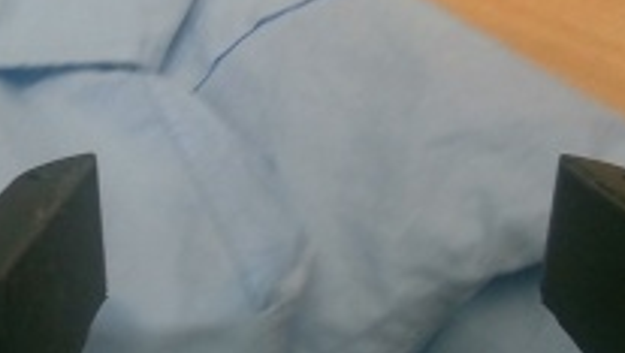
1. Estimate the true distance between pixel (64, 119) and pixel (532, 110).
Roughly 11.1 centimetres
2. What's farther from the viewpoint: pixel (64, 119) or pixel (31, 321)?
Pixel (64, 119)
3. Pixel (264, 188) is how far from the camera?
Roughly 13.6 centimetres
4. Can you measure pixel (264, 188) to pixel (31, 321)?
Roughly 7.0 centimetres
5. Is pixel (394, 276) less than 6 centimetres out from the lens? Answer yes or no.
No
